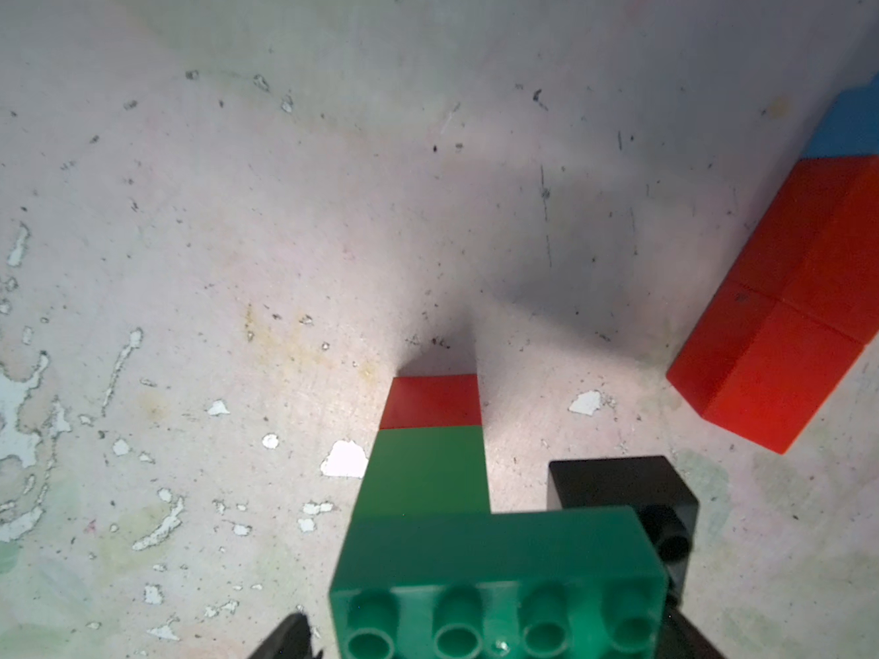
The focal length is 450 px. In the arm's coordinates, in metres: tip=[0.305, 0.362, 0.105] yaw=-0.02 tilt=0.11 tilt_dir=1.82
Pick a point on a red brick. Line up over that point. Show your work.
Red brick: at (433, 400)
Spot straight below the gripper: (474, 628)
Error right in the picture ≈ -0.016 m
Error up in the picture ≈ 0.019 m
Picture right, in the arm's axes = (cos(yaw), sin(yaw)) = (cos(-0.02), sin(-0.02)) = (1.000, -0.020)
Picture up, in the arm's axes = (-sin(yaw), cos(yaw)) = (0.020, 1.000)
Move = error right · picture right + error up · picture up = -0.016 · (1.000, -0.020) + 0.019 · (0.020, 1.000) = (-0.016, 0.019) m
New position = tip + move = (0.305, 0.362) + (-0.016, 0.019) = (0.289, 0.381) m
Length of the move = √((-0.016)² + 0.019²) = 0.025 m
Lined up before the move (within 0.02 m)? 0.025 ≥ 0.02, so no
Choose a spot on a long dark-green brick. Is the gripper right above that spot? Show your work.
Long dark-green brick: at (496, 617)
Spot straight below the gripper: (474, 628)
Error right in the picture ≈ 0.004 m
Error up in the picture ≈ 0.020 m
Picture right, in the arm's axes = (cos(yaw), sin(yaw)) = (cos(-0.02), sin(-0.02)) = (1.000, -0.020)
Picture up, in the arm's axes = (-sin(yaw), cos(yaw)) = (0.020, 1.000)
Move = error right · picture right + error up · picture up = 0.004 · (1.000, -0.020) + 0.020 · (0.020, 1.000) = (0.004, 0.020) m
New position = tip + move = (0.305, 0.362) + (0.004, 0.020) = (0.309, 0.382) m
Length of the move = √(0.004² + 0.020²) = 0.02040 m
Lined up (within 0.02 m)? 0.02040 ≥ 0.02, so no
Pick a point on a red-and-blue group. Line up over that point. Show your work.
Red-and-blue group: at (825, 286)
Spot straight below the gripper: (474, 628)
Error right in the picture ≈ 0.098 m
Error up in the picture ≈ 0.058 m
Picture right, in the arm's axes = (cos(yaw), sin(yaw)) = (cos(-0.02), sin(-0.02)) = (1.000, -0.020)
Picture up, in the arm's axes = (-sin(yaw), cos(yaw)) = (0.020, 1.000)
Move = error right · picture right + error up · picture up = 0.098 · (1.000, -0.020) + 0.058 · (0.020, 1.000) = (0.099, 0.056) m
New position = tip + move = (0.305, 0.362) + (0.099, 0.056) = (0.404, 0.418) m
Length of the move = √(0.099² + 0.056²) = 0.114 m
Lined up before the move (within 0.02 m)? 0.114 ≥ 0.02, so no
